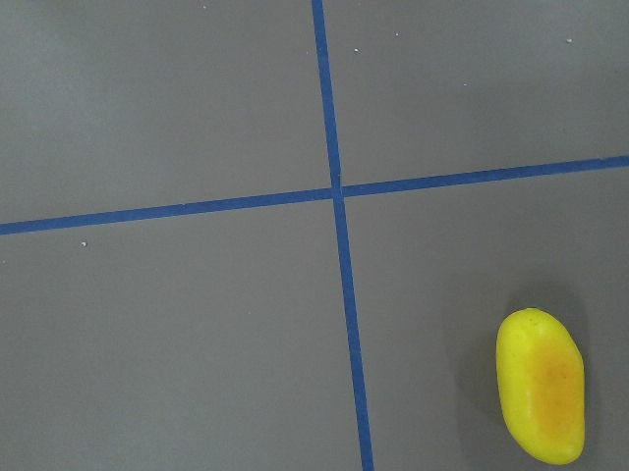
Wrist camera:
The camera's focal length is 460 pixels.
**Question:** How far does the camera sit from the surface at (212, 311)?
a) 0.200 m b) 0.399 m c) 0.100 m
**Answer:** b) 0.399 m

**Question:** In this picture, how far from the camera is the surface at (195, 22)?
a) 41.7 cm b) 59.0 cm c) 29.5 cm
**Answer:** a) 41.7 cm

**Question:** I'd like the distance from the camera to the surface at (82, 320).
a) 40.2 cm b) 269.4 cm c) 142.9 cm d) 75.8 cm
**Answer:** a) 40.2 cm

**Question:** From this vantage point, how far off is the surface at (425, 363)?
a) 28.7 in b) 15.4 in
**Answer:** b) 15.4 in

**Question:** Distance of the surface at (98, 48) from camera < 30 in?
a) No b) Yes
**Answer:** b) Yes

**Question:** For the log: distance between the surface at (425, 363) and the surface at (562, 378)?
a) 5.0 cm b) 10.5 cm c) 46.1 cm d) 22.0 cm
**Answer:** b) 10.5 cm

